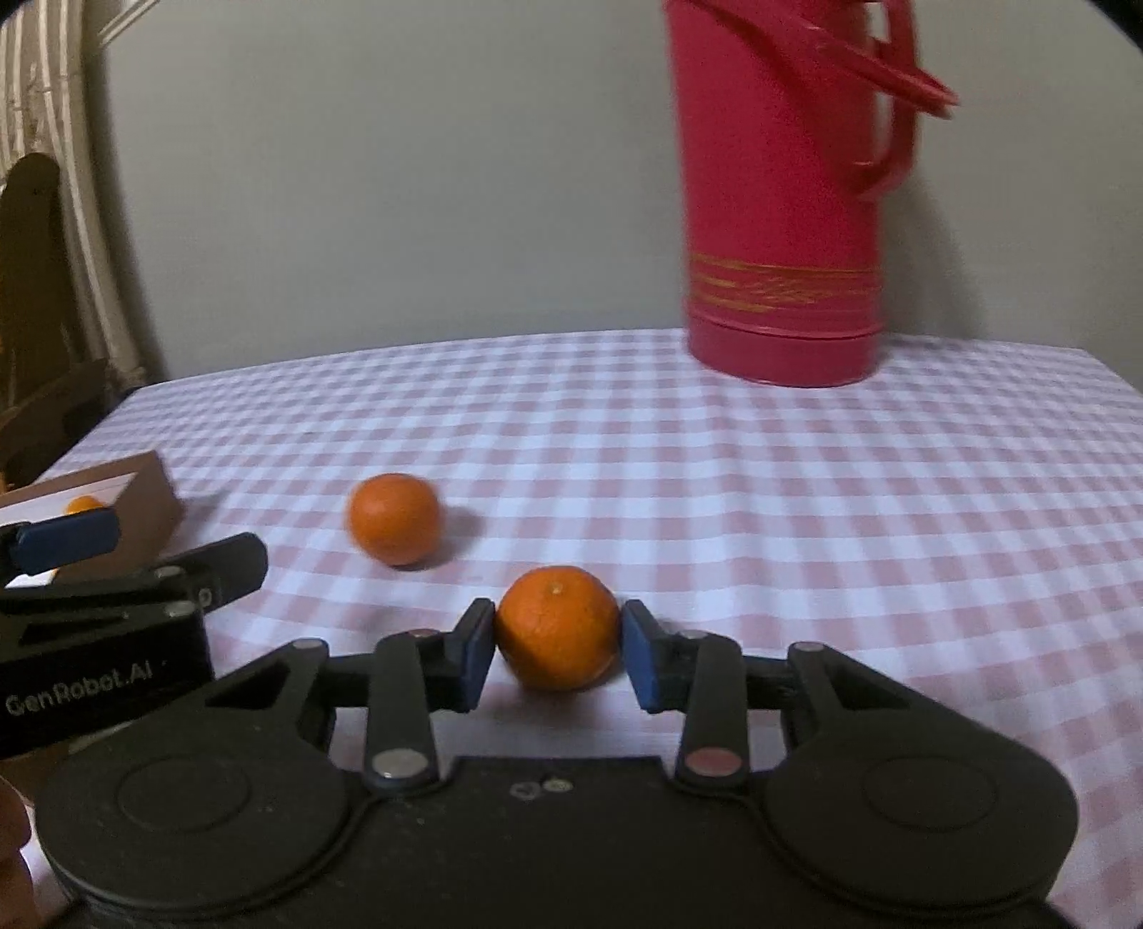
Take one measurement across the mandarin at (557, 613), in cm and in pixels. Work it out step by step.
Physical span ~ 3.4 cm
Endpoints: (557, 565), (557, 692)
Apparent span = 692 - 565 = 127 px
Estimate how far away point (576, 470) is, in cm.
26.3
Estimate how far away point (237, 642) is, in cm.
18.1
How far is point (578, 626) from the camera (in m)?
0.13
